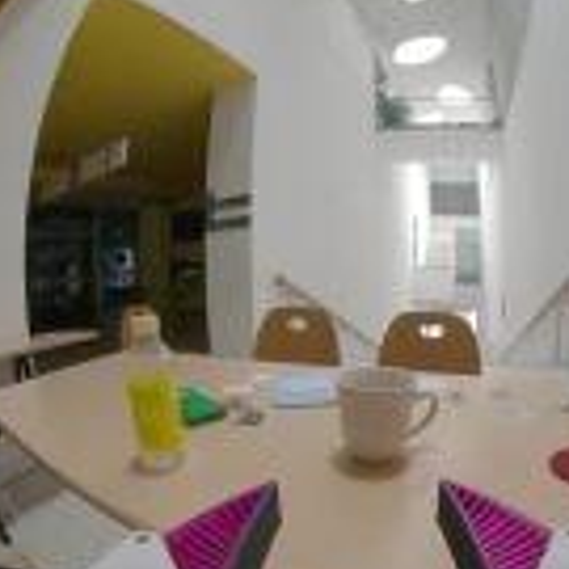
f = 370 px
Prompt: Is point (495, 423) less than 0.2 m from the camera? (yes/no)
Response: no

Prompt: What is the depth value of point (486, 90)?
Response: 7.728 m

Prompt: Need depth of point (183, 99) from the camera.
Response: 4.169 m

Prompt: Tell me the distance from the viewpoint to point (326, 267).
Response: 5.725 m

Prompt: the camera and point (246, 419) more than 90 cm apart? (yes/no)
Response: no

